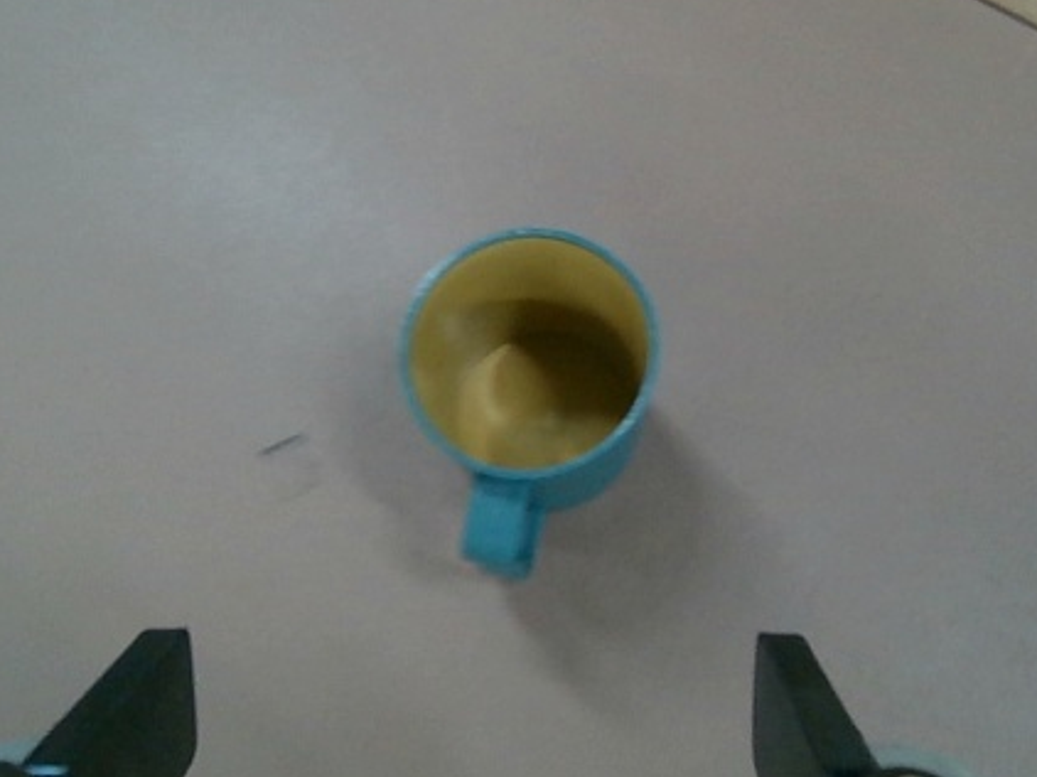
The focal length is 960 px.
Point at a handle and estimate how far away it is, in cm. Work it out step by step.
Location: (507, 515)
Edges: (493, 572), (512, 481)
Span in pixels = sqrt((512 - 493)^2 + (572 - 481)^2) = 93 px
Actual span ≈ 3.0 cm
Distance = focal length * actual span / span in pixels = 960 * 3.0 / 93 = 31.0 cm
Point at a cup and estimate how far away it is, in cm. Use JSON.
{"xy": [529, 340], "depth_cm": 39.5}
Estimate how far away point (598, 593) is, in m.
0.368
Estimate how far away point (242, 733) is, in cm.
36.0
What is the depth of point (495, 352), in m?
0.395
